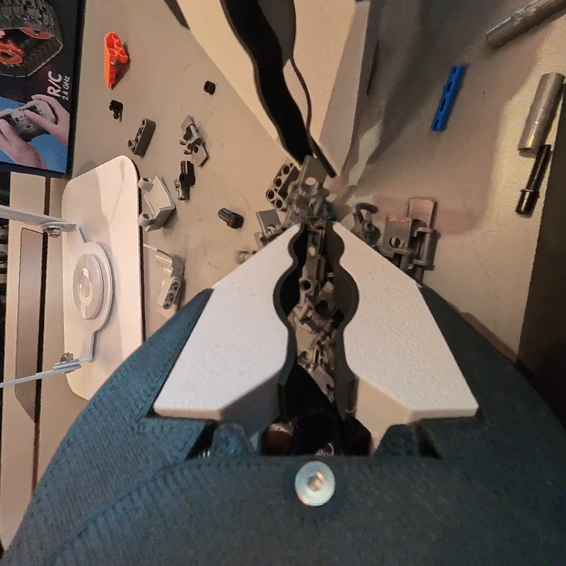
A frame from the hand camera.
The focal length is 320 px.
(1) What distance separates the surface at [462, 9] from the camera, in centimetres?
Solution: It's 10.9 centimetres away.
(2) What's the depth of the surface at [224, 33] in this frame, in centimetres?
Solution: The surface at [224, 33] sits about 9.9 centimetres away.
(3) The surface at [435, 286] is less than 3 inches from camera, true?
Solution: No
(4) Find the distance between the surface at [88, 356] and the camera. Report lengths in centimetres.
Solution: It's roughly 33.6 centimetres from the lens.
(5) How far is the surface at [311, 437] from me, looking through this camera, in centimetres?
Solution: 16.4 centimetres, roughly.
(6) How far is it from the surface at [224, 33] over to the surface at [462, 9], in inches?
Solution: It's about 3.6 inches.
